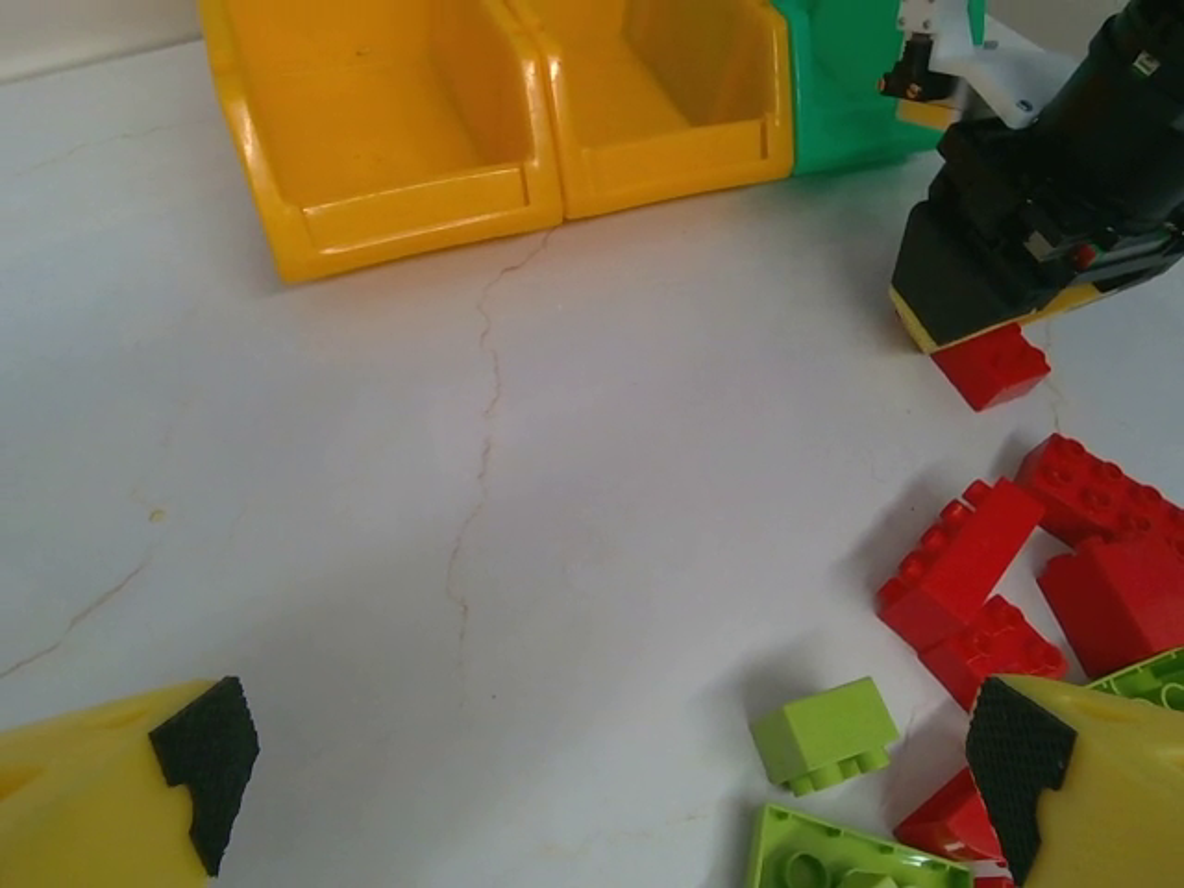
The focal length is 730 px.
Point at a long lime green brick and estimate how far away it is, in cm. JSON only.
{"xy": [827, 739], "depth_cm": 21.2}
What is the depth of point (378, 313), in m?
0.311
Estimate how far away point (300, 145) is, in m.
0.357
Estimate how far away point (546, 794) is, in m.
0.221
